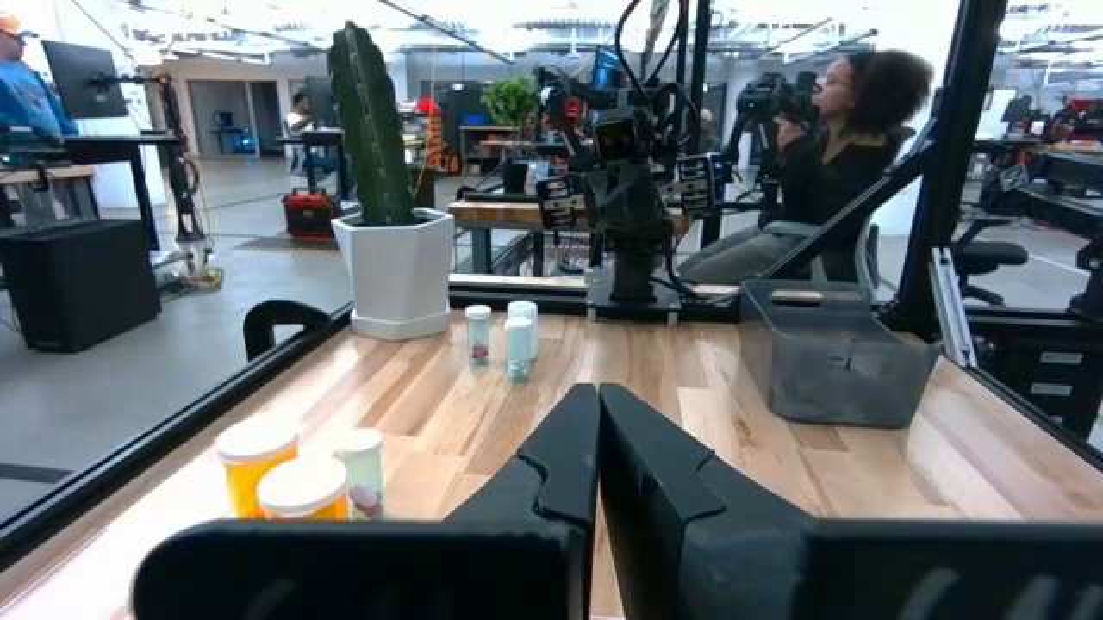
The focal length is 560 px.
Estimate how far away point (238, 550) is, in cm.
3.4
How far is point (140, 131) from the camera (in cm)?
365.1
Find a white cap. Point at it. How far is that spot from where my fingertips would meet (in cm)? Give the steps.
Where the fingertips would meet: pixel (607, 412), depth ≈ 11.0 cm
White cap: pixel (300, 488), depth ≈ 29.7 cm
Forward = object depth - fingertip depth = 29.7 - 11.0 = 18.7 cm
Right of the fingertips ≈ -14.6 cm
Down from the fingertips ≈ 7.4 cm
Total distance = √(forward² + right² + down²) = √(18.7² + (-14.6)² + 7.4²) = 24.9 cm
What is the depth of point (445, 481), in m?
0.418
